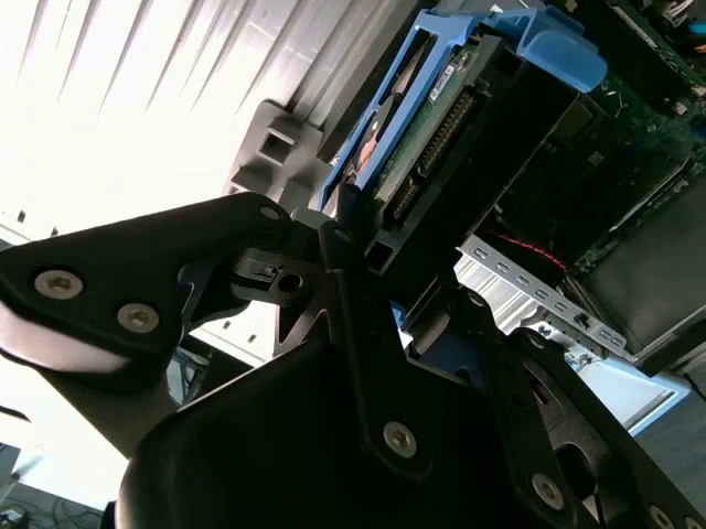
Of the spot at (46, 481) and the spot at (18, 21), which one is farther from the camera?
the spot at (46, 481)
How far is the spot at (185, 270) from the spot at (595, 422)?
approx. 98 mm
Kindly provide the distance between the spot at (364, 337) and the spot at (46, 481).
approx. 2519 mm
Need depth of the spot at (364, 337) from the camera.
approx. 84 mm
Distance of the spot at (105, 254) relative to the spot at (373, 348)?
approx. 52 mm
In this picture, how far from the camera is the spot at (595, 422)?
approx. 101 mm
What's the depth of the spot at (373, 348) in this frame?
approx. 82 mm
